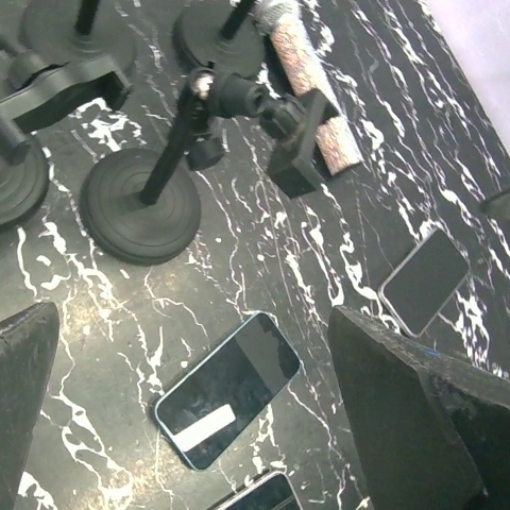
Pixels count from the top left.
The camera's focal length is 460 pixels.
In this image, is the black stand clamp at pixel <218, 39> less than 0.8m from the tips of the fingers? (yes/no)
yes
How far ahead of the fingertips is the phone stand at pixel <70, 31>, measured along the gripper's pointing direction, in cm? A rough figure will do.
About 36cm.
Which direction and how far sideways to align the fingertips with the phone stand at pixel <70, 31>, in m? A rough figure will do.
My estimate is 0.12m left.
